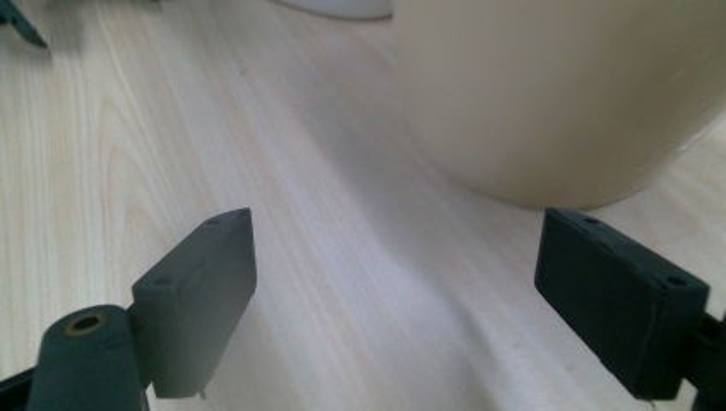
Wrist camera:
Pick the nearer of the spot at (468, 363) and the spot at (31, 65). The spot at (468, 363)
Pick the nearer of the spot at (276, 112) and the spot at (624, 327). The spot at (624, 327)
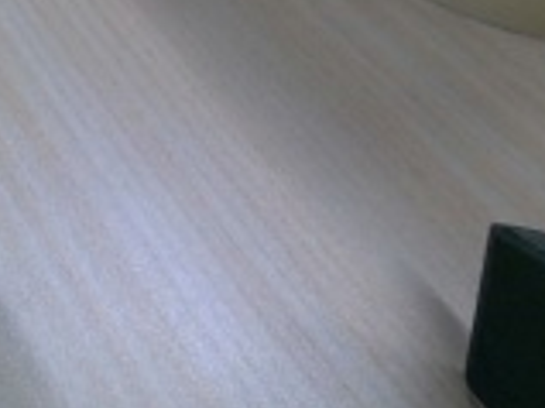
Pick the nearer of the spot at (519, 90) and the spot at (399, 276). The spot at (399, 276)
